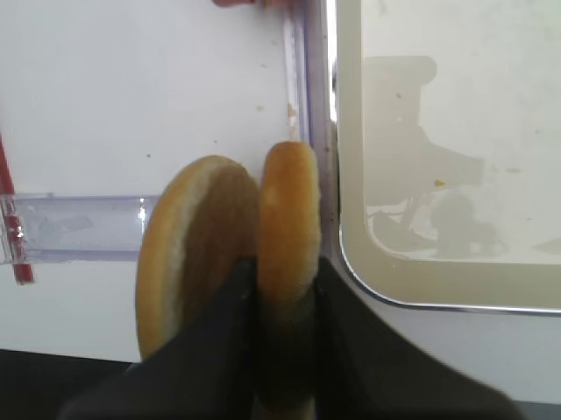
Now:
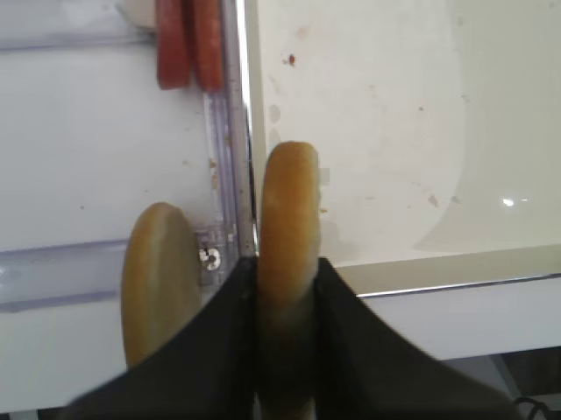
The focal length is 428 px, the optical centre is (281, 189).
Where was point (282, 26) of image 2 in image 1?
out of view
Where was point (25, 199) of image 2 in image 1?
[93, 143]
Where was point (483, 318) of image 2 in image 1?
out of view
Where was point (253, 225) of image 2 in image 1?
[339, 192]
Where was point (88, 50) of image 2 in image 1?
out of view
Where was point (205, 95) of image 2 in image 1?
[286, 19]
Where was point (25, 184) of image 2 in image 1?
[93, 126]
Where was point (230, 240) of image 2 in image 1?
hidden
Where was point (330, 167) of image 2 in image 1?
[452, 120]
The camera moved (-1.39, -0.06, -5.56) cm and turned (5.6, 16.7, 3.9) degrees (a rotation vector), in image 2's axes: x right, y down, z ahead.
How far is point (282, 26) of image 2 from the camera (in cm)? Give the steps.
Match in image 1: out of view, so can't triangulate
Depth ≈ 23.3 cm
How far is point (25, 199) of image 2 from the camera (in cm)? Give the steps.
Match in image 1: (93, 143)
Lens distortion: small
Without the rotation = (93, 143) rotated by (-5.6, -16.7, -3.9) degrees = (-84, 201)
Shift in x = -84 − 25 = -109 px
Pixels from centre = -84 − 281 = -365 px
Depth = (focal length × move right − pixels from centre × move ahead) ÷ shift = (428 × (-1.39) − (-365) × (-5.56)) ÷ (-109) = (-594.92 − 2029.4) ÷ (-109) = -2624.32 ÷ (-109) = 24.1 cm
